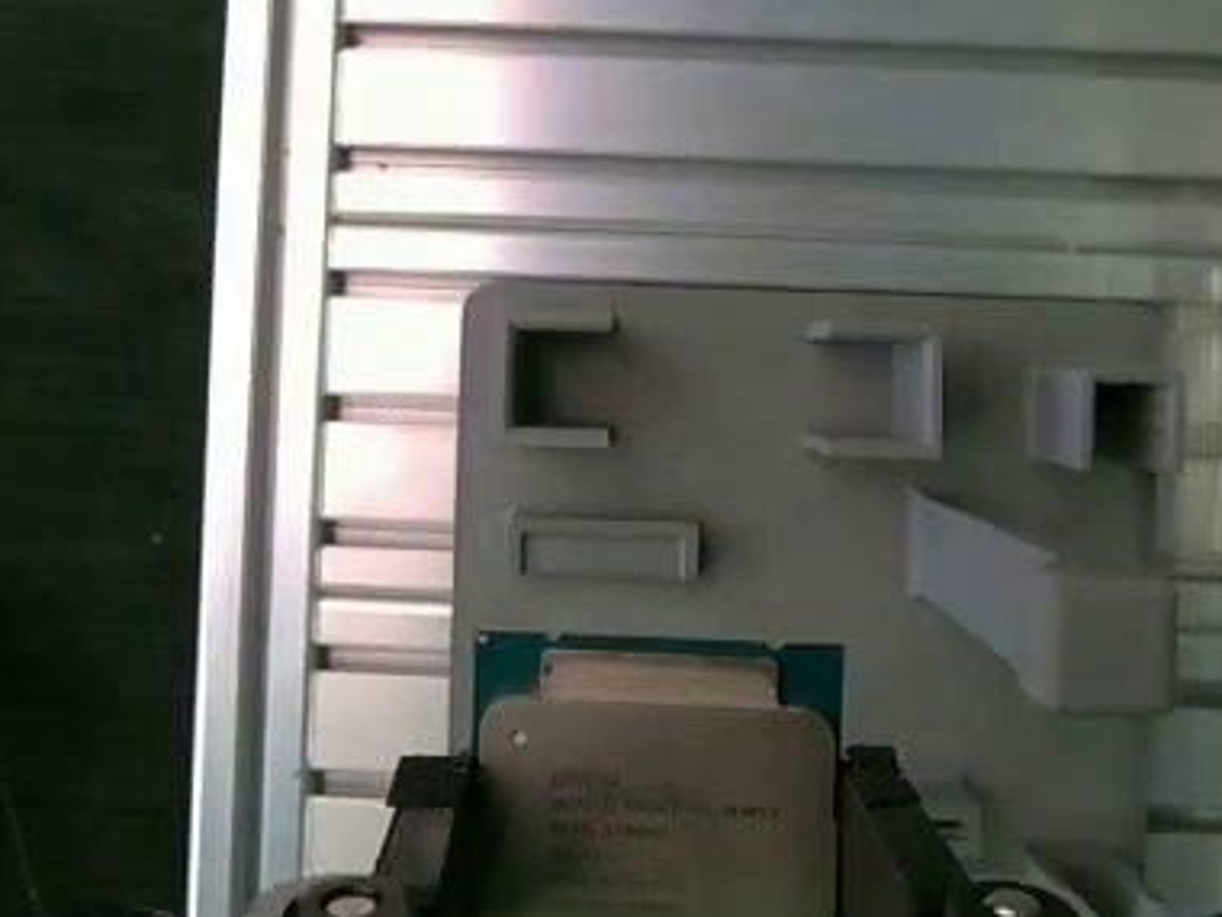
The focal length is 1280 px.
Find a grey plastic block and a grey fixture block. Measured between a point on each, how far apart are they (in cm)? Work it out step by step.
Grey plastic block: at (557, 548), depth ≈ 39.0 cm
Grey fixture block: at (1085, 413), depth ≈ 35.7 cm
Offset across the image ≈ 15.5 cm
Depth offset = 39.0 - 35.7 = 3.3 cm
Straight-line distance = sqrt(offset across the image^2 + depth offset^2) = sqrt(15.5^2 + 3.3^2) = 15.8 cm
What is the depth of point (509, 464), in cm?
40.0
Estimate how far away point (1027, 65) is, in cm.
40.9
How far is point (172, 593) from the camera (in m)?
1.24
